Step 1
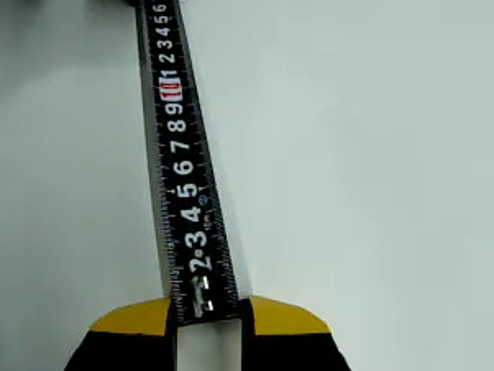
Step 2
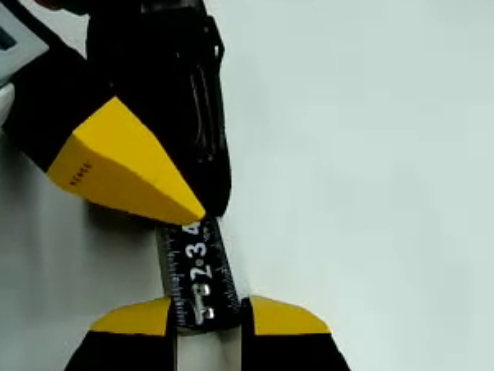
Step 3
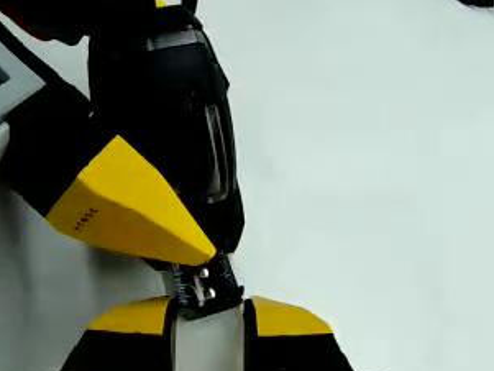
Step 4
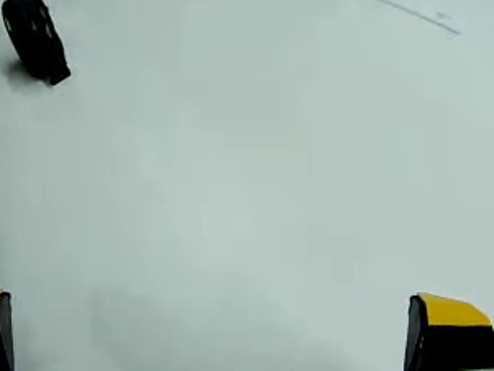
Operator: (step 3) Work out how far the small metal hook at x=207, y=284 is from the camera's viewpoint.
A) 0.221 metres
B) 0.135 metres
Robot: B
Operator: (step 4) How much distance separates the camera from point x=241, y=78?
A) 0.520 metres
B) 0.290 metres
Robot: B
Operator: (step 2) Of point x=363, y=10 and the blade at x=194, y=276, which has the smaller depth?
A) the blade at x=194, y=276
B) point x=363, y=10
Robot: A
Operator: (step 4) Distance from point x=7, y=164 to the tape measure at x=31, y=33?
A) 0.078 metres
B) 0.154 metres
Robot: B
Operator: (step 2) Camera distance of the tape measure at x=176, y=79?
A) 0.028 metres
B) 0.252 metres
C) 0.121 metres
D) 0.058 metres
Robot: C
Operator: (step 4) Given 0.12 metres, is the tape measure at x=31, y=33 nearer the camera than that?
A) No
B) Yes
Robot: A
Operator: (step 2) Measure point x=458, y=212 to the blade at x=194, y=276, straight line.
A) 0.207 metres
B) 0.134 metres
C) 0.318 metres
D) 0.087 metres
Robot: B
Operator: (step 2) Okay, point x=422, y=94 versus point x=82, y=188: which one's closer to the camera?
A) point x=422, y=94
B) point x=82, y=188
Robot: B
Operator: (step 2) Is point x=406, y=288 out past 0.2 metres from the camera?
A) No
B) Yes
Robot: A
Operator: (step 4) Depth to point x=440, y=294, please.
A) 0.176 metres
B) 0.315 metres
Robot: A
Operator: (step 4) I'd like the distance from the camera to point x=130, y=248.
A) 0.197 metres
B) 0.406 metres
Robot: A
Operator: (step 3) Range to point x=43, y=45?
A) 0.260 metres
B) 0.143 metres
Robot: A
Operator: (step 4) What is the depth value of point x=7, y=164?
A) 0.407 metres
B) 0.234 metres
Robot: B
